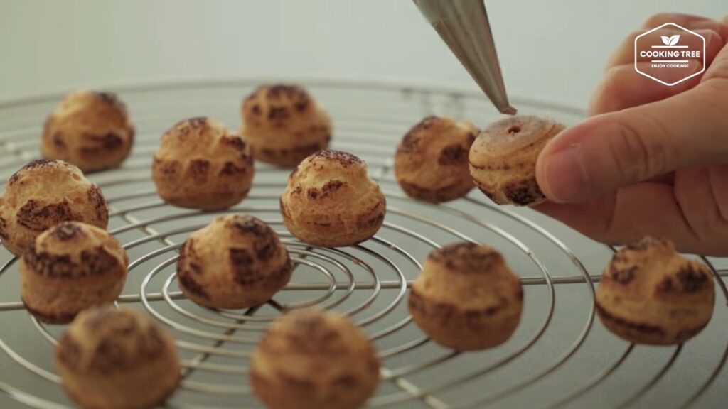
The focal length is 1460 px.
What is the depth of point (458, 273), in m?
0.46
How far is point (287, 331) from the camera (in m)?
0.43
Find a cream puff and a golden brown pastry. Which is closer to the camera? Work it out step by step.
Cream puff: at (332, 201), depth ≈ 53.5 cm
Golden brown pastry: at (655, 294), depth ≈ 46.8 cm
Comparison: 46.8 < 53.5
Answer: golden brown pastry
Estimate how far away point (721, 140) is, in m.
0.49
